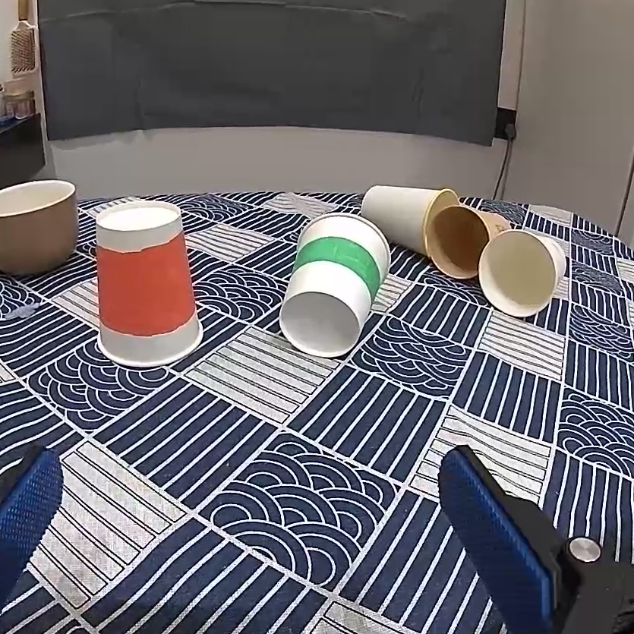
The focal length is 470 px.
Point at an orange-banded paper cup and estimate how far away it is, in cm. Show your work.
Location: (145, 288)
Opposite edges: (146, 201), (151, 366)
Size in the image = sqrt((151 - 146)**2 + (366 - 201)**2) = 165 px
Actual size ~ 10.5 cm
Distance from the camera = focal length * actual size / size in the image = 470 * 10.5 / 165 = 29.9 cm
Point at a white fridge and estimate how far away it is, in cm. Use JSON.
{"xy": [610, 55], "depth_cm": 66.0}
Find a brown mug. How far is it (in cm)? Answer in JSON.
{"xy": [27, 223], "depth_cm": 36.0}
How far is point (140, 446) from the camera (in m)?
0.24
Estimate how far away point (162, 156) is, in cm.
106.2
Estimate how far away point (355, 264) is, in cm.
30.3
